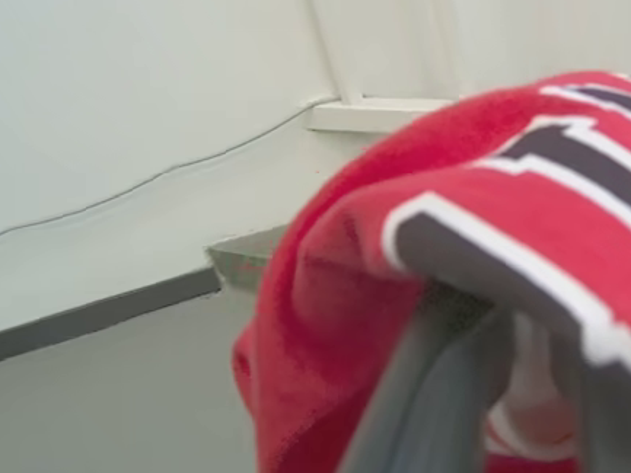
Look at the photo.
**How far off is the surface at <196, 403> from whoever took this picture? Roughly is fine. Write numbers in words.**
nine hundred ninety millimetres

**Along the viewing direction, how far away is the surface at <446, 12>? Roughly is fine. Write numbers in words.**
eight hundred sixty-one millimetres

**Camera distance of the surface at <605, 3>? Roughly is fine. Write numbers in words.**
nine hundred thirty-three millimetres

**distance from camera to the surface at <523, 48>? Roughly is fine. Write numbers in words.**
one thousand seventy-one millimetres

**Depth to the surface at <222, 204>, please. Roughly is fine. Write numbers in words.**
one thousand one hundred forty-seven millimetres

**Can you see whether the surface at <72, 10> or the surface at <111, 344> is farther from the camera?**
the surface at <111, 344>

**I need the actual distance from the surface at <446, 12> to the surface at <72, 10>, not the on-screen one. Roughly is fine. Write numbers in words.**
four hundred seventy-seven millimetres

